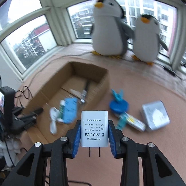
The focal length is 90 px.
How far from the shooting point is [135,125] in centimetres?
17.4

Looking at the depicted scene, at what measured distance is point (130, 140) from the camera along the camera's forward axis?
0.07m

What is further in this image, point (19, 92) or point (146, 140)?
point (19, 92)

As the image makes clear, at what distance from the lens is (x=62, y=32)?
51.3 cm

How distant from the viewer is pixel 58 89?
30.7 cm

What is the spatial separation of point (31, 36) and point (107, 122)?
0.68 meters

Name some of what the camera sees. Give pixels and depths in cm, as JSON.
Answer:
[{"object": "disc", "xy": [119, 103], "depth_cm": 21.8}, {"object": "pink mat", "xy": [163, 143], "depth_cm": 14.3}, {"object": "silver box", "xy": [156, 117], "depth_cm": 16.7}]

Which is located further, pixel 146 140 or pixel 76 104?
pixel 76 104

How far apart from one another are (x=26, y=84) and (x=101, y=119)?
1.668 feet

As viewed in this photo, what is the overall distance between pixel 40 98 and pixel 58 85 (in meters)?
0.08

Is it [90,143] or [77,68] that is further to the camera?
[77,68]

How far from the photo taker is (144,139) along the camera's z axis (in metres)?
0.16

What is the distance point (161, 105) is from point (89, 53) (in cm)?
41.8

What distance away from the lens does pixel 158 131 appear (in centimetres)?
16.6

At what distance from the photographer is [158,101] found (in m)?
0.19

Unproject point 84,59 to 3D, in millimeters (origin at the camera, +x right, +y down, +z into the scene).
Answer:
(-41, -161, 406)

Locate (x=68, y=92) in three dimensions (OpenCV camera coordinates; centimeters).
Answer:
(-8.2, -0.3, 29.2)

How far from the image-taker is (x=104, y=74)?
24.8cm
